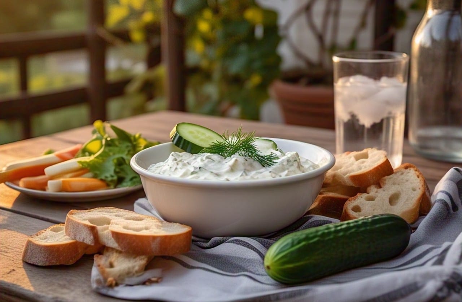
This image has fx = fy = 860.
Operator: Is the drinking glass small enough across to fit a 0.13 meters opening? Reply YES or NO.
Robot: YES
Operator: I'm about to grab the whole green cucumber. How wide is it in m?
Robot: 0.037 meters
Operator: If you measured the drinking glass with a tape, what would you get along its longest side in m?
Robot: 0.131 meters
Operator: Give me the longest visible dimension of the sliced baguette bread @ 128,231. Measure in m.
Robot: 0.102 meters
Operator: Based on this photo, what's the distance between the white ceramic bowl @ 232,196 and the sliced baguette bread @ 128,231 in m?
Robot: 0.089 meters
